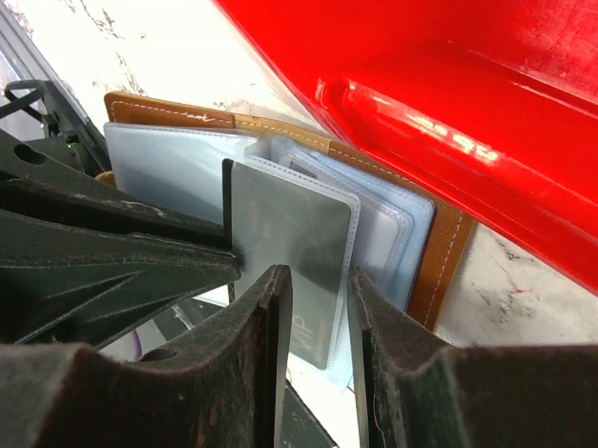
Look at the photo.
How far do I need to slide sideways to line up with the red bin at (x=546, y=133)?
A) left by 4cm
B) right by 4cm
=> B)
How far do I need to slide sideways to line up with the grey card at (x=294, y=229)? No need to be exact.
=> Left by 1cm.
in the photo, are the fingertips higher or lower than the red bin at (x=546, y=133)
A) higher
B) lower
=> B)
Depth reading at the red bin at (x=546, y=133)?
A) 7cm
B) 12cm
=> A)
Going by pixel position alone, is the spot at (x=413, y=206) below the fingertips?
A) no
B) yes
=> A)
